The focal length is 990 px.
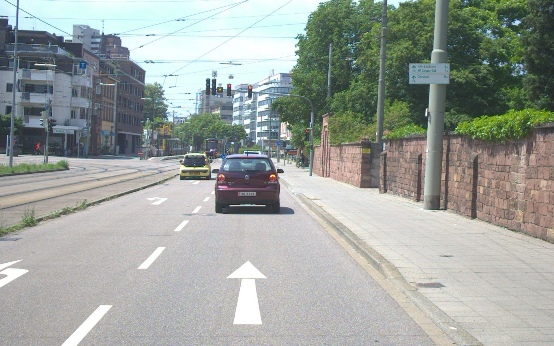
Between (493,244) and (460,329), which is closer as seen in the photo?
(460,329)

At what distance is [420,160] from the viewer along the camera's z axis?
30.7 metres

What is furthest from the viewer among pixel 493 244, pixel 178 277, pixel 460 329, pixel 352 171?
pixel 352 171

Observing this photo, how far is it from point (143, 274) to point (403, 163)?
2337 centimetres

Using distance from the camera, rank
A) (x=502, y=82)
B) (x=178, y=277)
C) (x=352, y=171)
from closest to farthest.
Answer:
(x=178, y=277) → (x=352, y=171) → (x=502, y=82)

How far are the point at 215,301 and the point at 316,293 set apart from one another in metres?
1.28

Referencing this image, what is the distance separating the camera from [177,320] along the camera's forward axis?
29.2ft

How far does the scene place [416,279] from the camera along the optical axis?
11.6m

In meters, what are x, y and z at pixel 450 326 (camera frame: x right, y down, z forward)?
(1.52, 1.36, 8.58)

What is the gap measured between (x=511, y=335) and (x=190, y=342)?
2.65 meters

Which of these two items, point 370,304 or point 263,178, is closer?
point 370,304

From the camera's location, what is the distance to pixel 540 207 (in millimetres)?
17202

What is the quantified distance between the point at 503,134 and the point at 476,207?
107 inches

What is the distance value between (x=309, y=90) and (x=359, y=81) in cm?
599

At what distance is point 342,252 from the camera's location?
48.7ft

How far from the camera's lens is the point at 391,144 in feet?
137

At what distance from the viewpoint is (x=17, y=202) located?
25.6 m

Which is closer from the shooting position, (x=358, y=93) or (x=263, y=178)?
(x=263, y=178)

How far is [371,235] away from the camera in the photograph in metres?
16.7

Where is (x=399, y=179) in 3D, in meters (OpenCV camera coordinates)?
(4.44, 0.36, 35.37)

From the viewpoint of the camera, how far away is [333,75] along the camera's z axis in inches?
3089

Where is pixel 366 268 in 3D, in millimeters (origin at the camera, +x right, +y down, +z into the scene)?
(1183, 1284, 12850)

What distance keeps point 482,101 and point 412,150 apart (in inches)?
1252
